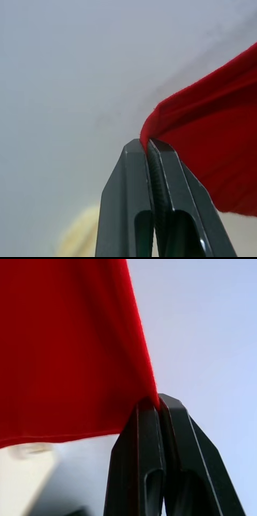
the point at 87,101/the point at 141,174 farther from lens: the point at 87,101
range the point at 128,189 to the point at 196,213: 2 cm
depth at the point at 92,136: 49 cm
sensor-to-point at 128,189 distance: 6 cm
the point at 132,103 depth value: 52 cm
the point at 132,103 distance from the point at 141,174: 45 cm
the point at 166,168 observed depth: 7 cm
